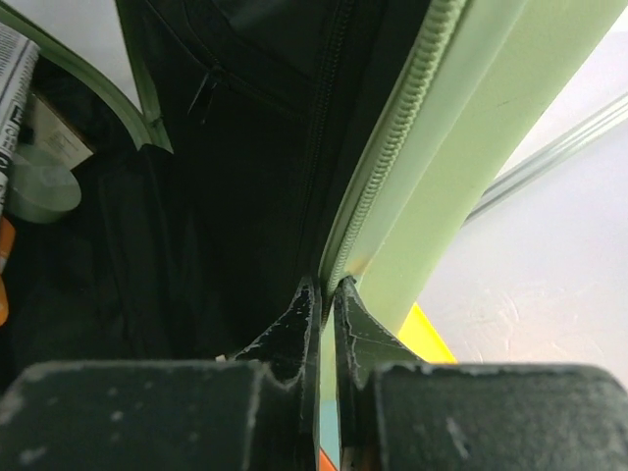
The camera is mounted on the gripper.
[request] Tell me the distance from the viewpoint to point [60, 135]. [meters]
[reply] 0.432 m
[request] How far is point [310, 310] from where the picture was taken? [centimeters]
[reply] 10.8 cm
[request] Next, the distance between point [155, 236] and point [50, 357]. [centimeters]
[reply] 12.3 cm
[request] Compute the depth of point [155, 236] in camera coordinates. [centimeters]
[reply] 38.8 cm
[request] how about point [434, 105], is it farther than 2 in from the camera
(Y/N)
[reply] Y
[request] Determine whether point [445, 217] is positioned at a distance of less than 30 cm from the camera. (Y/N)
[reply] Y
